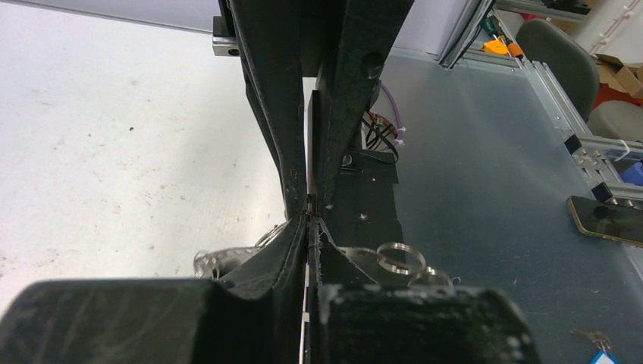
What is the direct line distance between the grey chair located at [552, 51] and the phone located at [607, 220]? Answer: 657 millimeters.
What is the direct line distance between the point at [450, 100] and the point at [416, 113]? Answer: 101 millimeters.
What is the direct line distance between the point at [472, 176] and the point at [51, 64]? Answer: 755 millimeters.
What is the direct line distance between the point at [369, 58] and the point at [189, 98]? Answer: 527 millimeters.
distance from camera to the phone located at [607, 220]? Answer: 534 millimeters.
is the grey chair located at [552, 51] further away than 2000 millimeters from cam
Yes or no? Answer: No.
